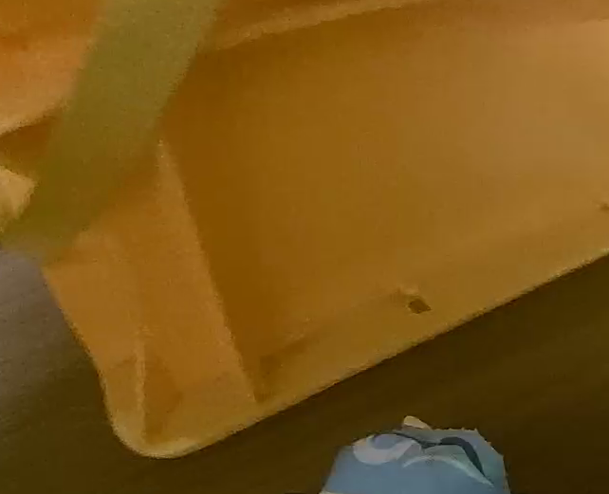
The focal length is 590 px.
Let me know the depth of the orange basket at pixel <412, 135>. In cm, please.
Roughly 14.7 cm.

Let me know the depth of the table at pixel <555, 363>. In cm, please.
Roughly 16.9 cm.

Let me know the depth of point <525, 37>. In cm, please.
Roughly 14.0 cm.

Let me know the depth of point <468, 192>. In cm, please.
Roughly 16.9 cm.

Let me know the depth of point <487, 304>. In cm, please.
Roughly 17.7 cm.

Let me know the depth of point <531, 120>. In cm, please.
Roughly 16.1 cm.

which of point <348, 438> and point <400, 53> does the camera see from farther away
Point <348, 438>.

